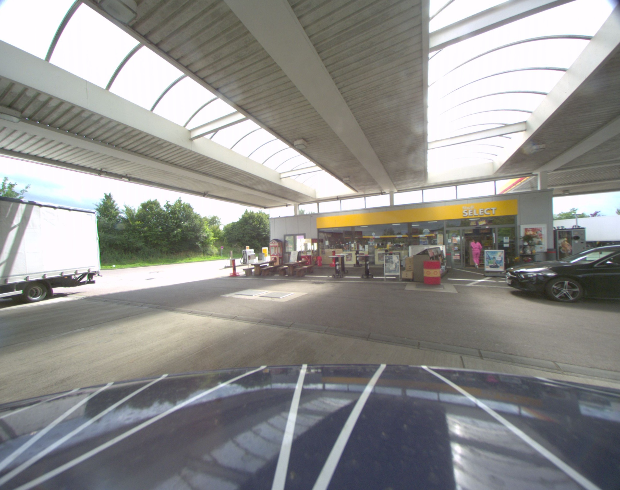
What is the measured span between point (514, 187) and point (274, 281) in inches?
625

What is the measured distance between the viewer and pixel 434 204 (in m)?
14.0

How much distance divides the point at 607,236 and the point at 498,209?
92.7 feet

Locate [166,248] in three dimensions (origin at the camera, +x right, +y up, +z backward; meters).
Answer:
(-18.73, -0.51, -29.85)

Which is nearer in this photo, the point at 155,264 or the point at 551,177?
the point at 551,177

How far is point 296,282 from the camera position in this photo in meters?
11.7

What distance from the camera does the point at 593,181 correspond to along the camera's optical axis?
1431 centimetres

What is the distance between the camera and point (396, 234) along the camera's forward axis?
22.8 m

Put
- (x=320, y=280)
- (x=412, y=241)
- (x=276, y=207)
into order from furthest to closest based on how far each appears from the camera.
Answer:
(x=412, y=241) → (x=276, y=207) → (x=320, y=280)

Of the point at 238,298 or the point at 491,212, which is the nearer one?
the point at 238,298

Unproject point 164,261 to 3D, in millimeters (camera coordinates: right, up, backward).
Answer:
(-17687, -1954, -27633)

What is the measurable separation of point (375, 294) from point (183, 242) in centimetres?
3111

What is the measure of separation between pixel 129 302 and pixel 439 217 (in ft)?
51.1

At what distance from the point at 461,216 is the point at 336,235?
10.1m

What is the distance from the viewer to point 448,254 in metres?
13.0

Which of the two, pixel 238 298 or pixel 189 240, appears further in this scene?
pixel 189 240

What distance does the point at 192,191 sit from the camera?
13308 millimetres

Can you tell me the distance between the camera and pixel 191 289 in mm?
10807

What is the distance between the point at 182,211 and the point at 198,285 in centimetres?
2329

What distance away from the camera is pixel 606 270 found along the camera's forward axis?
18.9 ft

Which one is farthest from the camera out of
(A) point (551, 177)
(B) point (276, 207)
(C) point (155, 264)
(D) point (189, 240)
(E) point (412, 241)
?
(D) point (189, 240)

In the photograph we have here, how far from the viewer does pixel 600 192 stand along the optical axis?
18022 mm

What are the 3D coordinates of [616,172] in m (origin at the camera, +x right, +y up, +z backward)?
(15.95, 3.78, -12.55)
